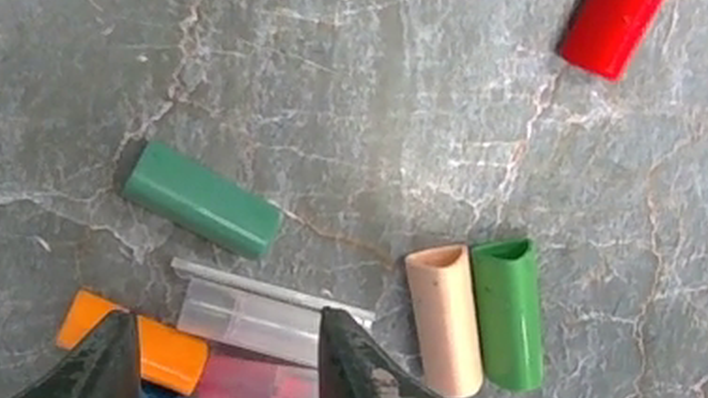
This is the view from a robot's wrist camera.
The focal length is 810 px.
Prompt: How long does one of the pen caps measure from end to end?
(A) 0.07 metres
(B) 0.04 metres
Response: (B)

